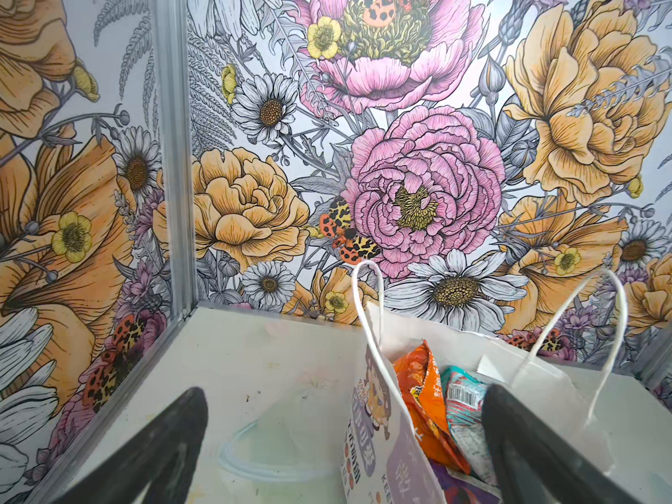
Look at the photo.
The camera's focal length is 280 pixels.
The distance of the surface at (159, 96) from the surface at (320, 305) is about 0.511 m.
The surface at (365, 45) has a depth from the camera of 0.487 m.
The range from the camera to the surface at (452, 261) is 0.643 m.
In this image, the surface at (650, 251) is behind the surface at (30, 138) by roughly 0.296 m.
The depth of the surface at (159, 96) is 0.498 m.
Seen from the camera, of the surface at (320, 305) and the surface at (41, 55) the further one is the surface at (320, 305).
